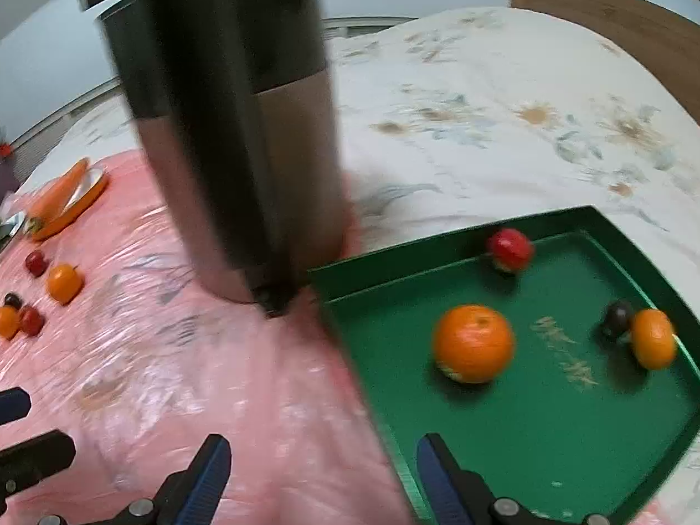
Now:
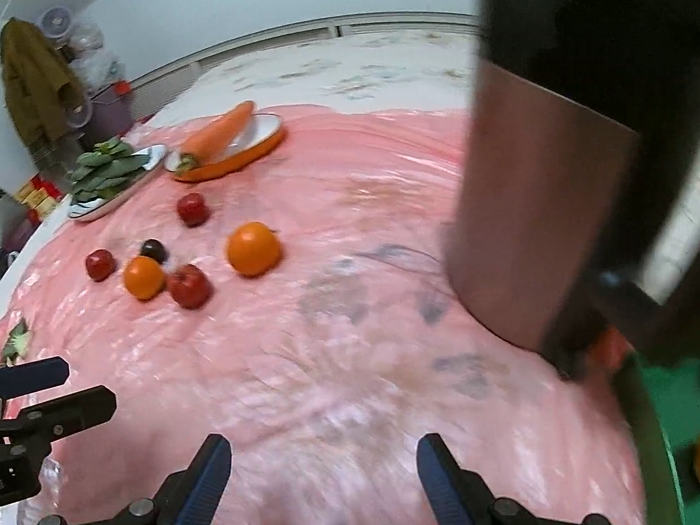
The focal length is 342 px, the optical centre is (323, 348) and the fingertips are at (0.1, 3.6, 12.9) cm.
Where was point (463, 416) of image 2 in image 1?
[170, 360]
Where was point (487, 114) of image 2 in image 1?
[147, 146]
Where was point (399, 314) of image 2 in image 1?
[143, 303]
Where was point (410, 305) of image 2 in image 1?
[153, 295]
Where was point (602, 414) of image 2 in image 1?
[299, 336]
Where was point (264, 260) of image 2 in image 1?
[71, 289]
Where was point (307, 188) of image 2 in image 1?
[107, 226]
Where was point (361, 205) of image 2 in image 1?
[137, 229]
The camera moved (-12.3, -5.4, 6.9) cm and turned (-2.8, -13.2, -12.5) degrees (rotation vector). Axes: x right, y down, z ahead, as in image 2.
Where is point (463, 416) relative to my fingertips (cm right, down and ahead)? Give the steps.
Match in image 1: (170, 360)
Lens distortion: too large to triangulate
Depth by eye ≈ 16.5 cm
Right of the camera ≈ 7.3 cm
Down from the camera ≈ 3.5 cm
From the fingertips = (right, down, depth) - fingertips = (7.3, 3.5, 16.5) - (0.1, 3.6, 12.9) = (7.2, -0.1, 3.6) cm
Between the fingers? no
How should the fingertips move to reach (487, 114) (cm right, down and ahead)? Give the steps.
Match in image 1: (147, 146)
Lens distortion: too large to triangulate
Depth by eye ≈ 12.1 cm
Right of the camera ≈ 7.8 cm
Down from the camera ≈ -11.2 cm
From the fingertips = (right, down, depth) - fingertips = (7.8, -11.2, 12.1) - (0.1, 3.6, 12.9) = (7.7, -14.8, -0.8) cm
Between the fingers? no
